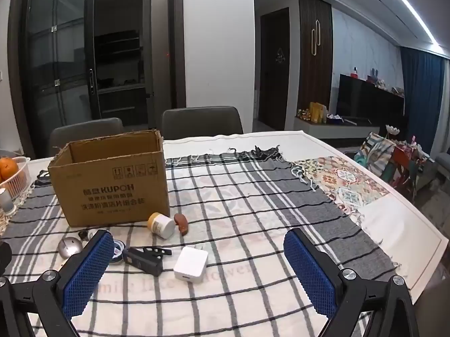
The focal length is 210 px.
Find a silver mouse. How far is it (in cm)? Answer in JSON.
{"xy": [69, 246], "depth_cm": 30.6}
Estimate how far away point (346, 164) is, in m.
0.627
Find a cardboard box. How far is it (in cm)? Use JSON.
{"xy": [108, 180], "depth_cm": 34.7}
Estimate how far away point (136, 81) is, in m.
2.871
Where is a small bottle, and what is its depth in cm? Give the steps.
Location: (162, 225)
Edges: (149, 218), (173, 232)
Span in pixels = sqrt((173 - 149)**2 + (232 - 218)**2) = 28 px
Real span ~ 5.2 cm
Distance from the camera = focal length * real span / span in pixels = 210 * 5.2 / 28 = 39.0 cm
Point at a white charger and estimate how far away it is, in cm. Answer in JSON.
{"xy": [190, 266], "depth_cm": 29.4}
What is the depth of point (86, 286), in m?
0.070
